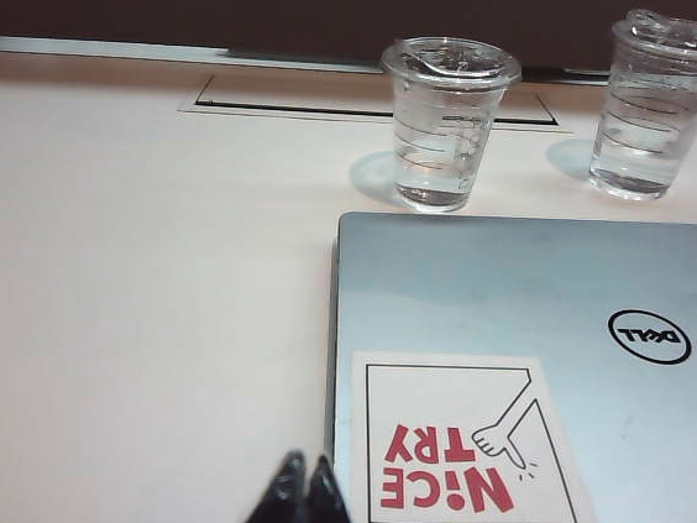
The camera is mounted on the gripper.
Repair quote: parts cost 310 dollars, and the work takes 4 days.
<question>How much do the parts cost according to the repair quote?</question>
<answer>The parts cost 310 dollars.</answer>
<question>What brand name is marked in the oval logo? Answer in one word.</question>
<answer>Dell</answer>
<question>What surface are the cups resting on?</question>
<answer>A pale, smooth tabletop</answer>
<question>Is the laptop at pixel (477, 287) less than 80 centimeters out from the lens?</question>
<answer>yes</answer>
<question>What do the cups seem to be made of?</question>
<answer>The cups seem to be made of clear plastic.</answer>
